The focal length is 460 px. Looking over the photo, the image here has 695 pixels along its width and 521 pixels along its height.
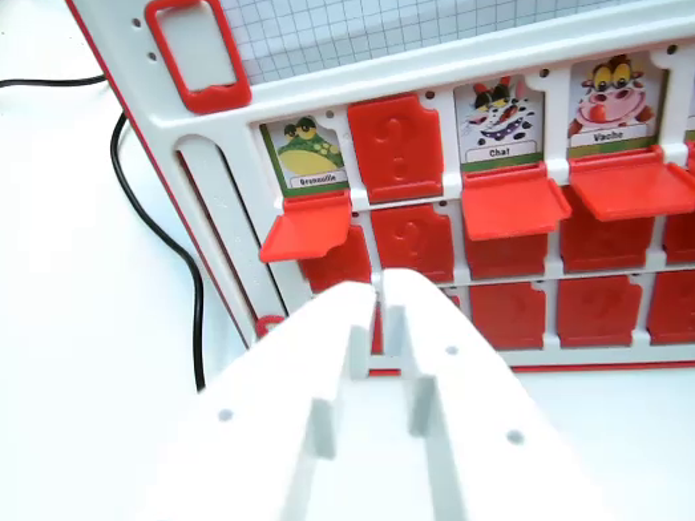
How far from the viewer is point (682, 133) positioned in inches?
5.35

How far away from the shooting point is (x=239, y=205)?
17.0 centimetres

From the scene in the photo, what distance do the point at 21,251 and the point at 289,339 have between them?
0.955 feet

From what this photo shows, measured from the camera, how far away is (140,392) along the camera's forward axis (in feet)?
0.807

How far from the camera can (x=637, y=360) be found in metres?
0.191

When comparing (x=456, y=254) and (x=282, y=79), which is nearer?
(x=282, y=79)

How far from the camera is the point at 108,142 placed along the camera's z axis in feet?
0.972

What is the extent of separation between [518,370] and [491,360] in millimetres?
146

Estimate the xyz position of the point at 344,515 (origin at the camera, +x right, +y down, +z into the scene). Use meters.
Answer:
(-0.001, 0.111, 0.209)

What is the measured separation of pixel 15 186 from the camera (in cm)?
30.4

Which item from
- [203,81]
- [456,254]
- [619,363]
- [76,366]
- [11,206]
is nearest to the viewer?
[203,81]

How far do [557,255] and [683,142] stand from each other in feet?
0.165

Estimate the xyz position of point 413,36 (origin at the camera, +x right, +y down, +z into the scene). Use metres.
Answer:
(0.019, -0.063, 0.127)

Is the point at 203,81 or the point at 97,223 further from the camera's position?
the point at 97,223

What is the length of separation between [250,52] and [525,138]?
0.295 feet

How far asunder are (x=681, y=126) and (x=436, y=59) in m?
0.074

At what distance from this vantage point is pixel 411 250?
0.172 m

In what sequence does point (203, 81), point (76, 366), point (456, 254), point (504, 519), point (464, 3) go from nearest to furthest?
point (504, 519), point (464, 3), point (203, 81), point (456, 254), point (76, 366)

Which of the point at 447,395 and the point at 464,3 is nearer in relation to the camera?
the point at 447,395

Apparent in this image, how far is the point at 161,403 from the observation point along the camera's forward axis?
9.52 inches

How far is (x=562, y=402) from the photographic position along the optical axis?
203 mm

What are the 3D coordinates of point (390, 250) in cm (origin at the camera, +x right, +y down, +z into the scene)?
(1.6, -0.4, 17.3)

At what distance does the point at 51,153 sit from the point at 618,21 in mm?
331
